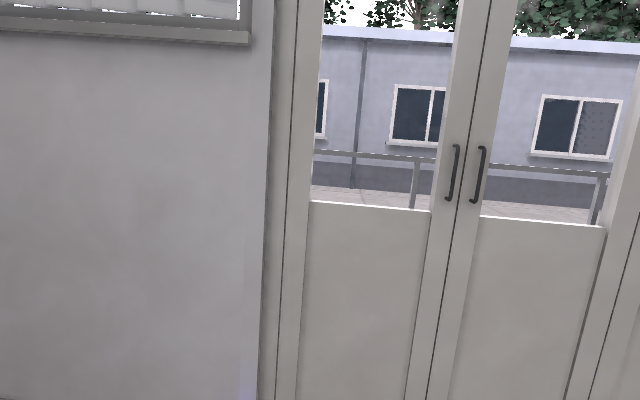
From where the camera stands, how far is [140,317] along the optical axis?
1132 mm

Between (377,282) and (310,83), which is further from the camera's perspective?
(377,282)

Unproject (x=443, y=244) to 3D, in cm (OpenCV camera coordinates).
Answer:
(38.8, 14.0, 103.7)

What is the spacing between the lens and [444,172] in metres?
0.99

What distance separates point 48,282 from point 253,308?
715mm

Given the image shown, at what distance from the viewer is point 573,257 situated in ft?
3.37

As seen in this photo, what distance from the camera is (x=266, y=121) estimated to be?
3.193 ft

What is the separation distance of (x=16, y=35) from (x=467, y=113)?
1348 millimetres

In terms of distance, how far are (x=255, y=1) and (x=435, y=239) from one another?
87.3cm

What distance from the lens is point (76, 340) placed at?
1.17 meters

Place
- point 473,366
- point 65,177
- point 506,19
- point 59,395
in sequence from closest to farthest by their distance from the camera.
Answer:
point 506,19, point 65,177, point 473,366, point 59,395

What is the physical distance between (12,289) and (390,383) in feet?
4.45

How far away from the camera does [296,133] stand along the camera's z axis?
3.292 ft

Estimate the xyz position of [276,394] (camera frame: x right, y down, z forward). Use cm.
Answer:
(-15.7, 70.0, 118.7)

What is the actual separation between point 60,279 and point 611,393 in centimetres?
188.9

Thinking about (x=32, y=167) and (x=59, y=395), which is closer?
(x=32, y=167)

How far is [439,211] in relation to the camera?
3.341 feet

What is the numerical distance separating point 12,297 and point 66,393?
40.3 cm

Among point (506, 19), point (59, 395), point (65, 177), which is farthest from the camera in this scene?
point (59, 395)

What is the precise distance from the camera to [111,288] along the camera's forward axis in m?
1.12

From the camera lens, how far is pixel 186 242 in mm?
1066

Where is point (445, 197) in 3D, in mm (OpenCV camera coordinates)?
(381, -8, 1001)

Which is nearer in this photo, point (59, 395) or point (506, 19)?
point (506, 19)
